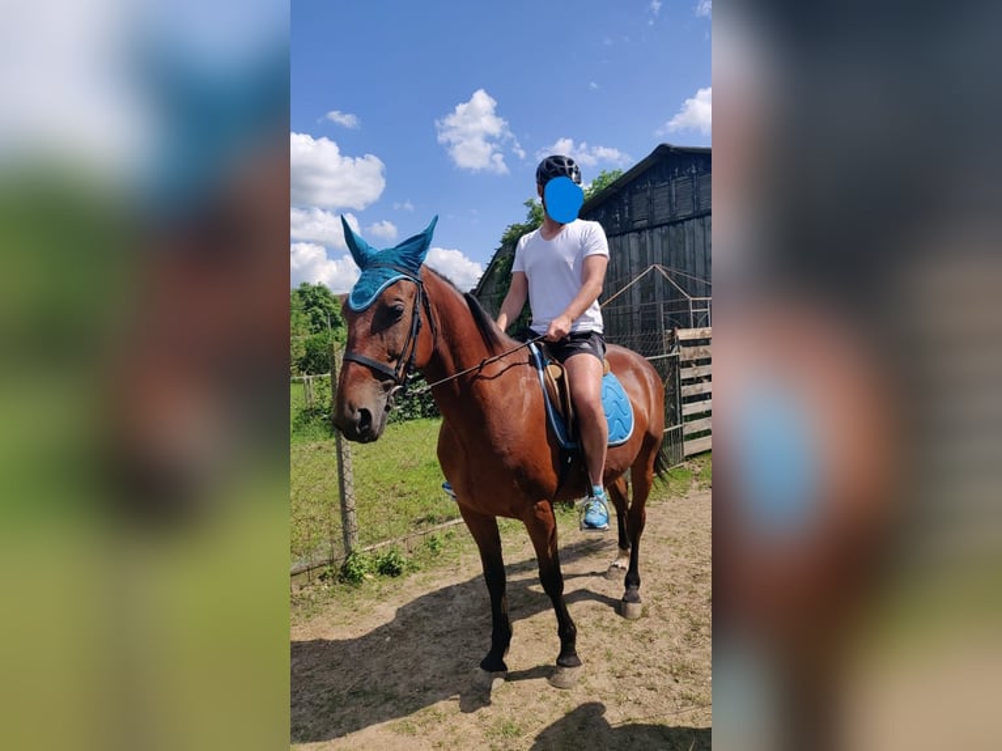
**Question:** In the real world which is larger: the bay horse at pixel [487, 421] or the fence post at pixel [344, 467]?
**Answer:** In real life, the bay horse.

**Question:** Nearer to camera: the bay horse at pixel [487, 421], or the fence post at pixel [344, 467]?
**Answer:** It's the bay horse.

**Question:** Estimate how far from the lens the bridle cheek piece at pixel [410, 344] is. Give it in m.
**Answer:** Approximately 2.23 metres.

**Question:** From end to end, how long is the bridle cheek piece at pixel [410, 344]? Give it in m.
**Answer:** About 0.49 metres.

